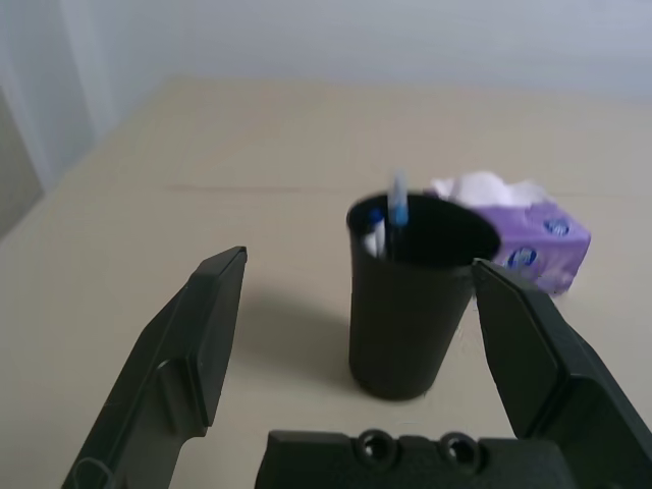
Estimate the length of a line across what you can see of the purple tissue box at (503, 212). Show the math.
Physical size ~ 13.0 cm
Opposite edges: (463, 175), (574, 277)
Size in pixels = sqrt((574 - 463)**2 + (277 - 175)**2) = 151 px
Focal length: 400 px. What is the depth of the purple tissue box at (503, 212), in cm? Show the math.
Distance = focal length * physical size / size in pixels = 400 * 13.0 / 151 = 34.4 cm
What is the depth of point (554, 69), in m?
1.05
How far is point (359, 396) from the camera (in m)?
0.27
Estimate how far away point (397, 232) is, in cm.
23.8
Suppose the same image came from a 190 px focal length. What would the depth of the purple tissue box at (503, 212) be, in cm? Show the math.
Distance = focal length * physical size / size in pixels = 190 * 13.0 / 151 = 16.4 cm
